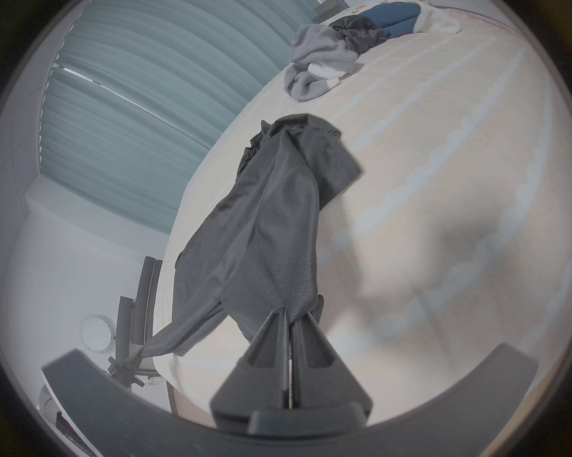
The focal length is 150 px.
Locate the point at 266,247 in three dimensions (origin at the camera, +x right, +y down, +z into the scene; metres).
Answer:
(-0.018, 0.019, 0.150)

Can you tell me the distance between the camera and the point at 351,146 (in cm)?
15.4

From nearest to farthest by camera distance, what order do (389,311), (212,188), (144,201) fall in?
(389,311), (212,188), (144,201)

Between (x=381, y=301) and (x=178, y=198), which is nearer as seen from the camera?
(x=381, y=301)

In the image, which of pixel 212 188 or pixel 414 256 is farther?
pixel 212 188

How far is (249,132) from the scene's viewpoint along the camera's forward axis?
44.8 cm

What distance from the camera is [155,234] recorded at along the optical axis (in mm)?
1987

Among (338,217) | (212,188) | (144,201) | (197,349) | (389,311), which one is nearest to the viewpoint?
(389,311)

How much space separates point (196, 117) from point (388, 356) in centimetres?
174.2

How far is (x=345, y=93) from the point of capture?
0.19 m

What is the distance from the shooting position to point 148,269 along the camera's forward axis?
1.67 metres

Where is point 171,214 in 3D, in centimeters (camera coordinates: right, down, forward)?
(-162.5, -21.0, 189.4)

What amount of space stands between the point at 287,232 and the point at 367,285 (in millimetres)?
78

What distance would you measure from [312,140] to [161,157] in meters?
1.85

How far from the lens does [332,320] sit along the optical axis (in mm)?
108

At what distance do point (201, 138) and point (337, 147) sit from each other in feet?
5.33

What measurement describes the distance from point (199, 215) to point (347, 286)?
49.0 centimetres

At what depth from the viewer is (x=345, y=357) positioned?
0.09 metres

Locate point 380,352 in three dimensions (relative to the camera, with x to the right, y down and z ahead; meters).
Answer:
(0.064, 0.084, 0.076)

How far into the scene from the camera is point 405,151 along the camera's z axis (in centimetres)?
11.0

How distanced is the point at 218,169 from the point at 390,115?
551 mm

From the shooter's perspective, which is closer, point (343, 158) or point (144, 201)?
point (343, 158)

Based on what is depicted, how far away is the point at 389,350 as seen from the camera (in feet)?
0.24
